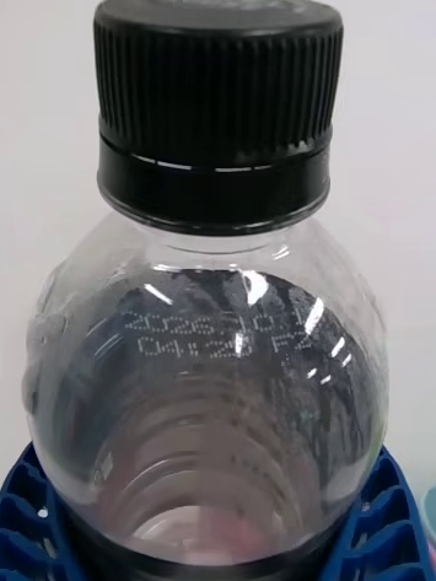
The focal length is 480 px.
1. How far off is pixel (7, 225) from whoever took this picture, in m? Just the number.
0.370
2. Is pixel (1, 184) farther from the camera than pixel (394, 209), or is it the other way around?
pixel (394, 209)
3. How far off is pixel (355, 36) from whoever took this picture, in m? Just the number.
0.372
4. How far into the scene is pixel (19, 146), counting from the camera, in m? Just the number.
0.353
